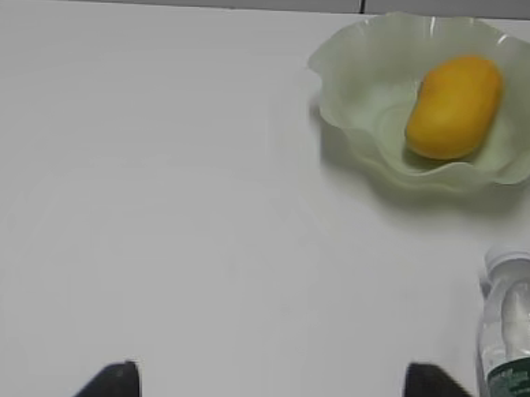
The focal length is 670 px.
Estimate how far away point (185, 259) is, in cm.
46.1
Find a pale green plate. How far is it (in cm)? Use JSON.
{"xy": [365, 78], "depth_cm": 59.0}
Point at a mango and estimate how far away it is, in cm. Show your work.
Position in the image: (454, 107)
Edge pixels: (418, 94), (492, 121)
Size in pixels = √((492 − 418)² + (121 − 94)²) = 79 px
Physical size ≈ 6.1 cm
Distance = focal length × physical size / size in pixels = 670 × 6.1 / 79 = 51.7 cm
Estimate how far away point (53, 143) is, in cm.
53.9
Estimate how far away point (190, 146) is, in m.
0.54
